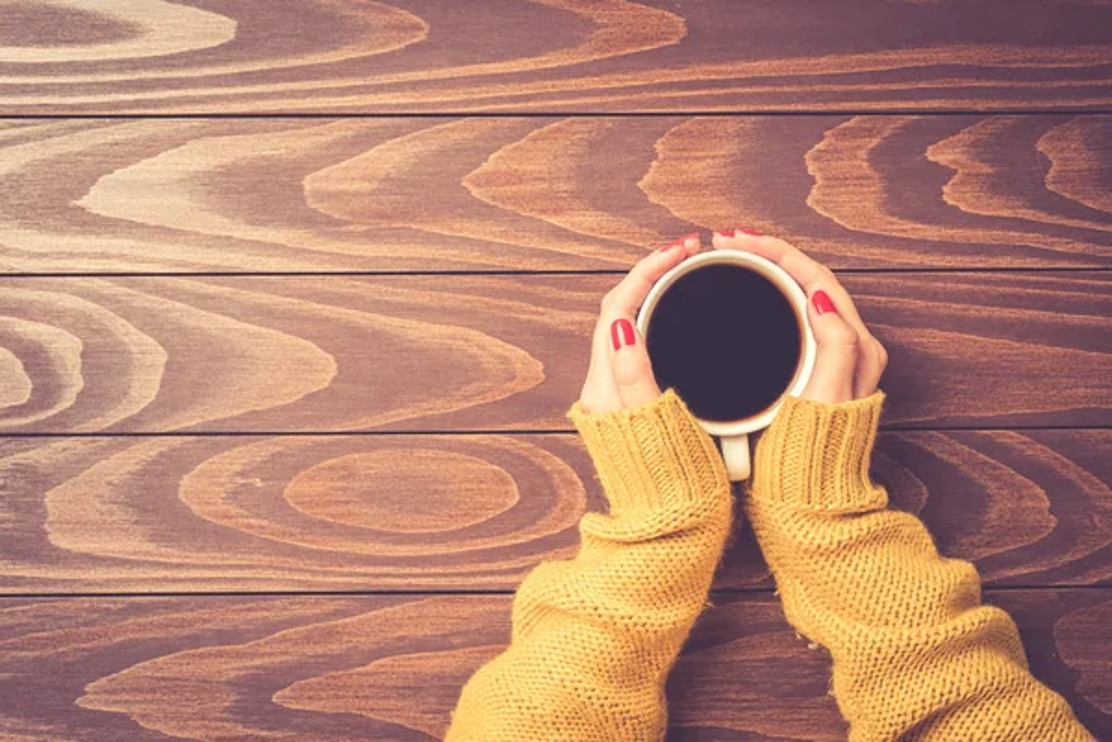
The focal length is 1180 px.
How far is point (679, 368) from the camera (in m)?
0.610
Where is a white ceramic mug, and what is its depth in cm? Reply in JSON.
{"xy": [801, 373], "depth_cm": 60.1}
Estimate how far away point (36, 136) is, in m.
0.652
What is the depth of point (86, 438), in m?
0.652
